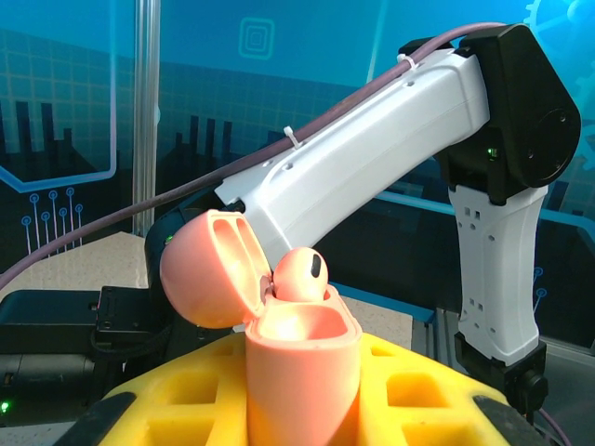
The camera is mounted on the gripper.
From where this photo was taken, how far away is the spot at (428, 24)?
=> ~25.0 inches.
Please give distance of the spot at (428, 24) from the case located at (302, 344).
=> ~28.4 inches.
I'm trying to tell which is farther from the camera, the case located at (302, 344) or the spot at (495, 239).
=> The spot at (495, 239).
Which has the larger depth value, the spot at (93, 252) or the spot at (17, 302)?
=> The spot at (93, 252).
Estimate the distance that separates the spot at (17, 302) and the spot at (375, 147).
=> ~8.6 inches.
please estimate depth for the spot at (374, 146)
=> ~8.7 inches.
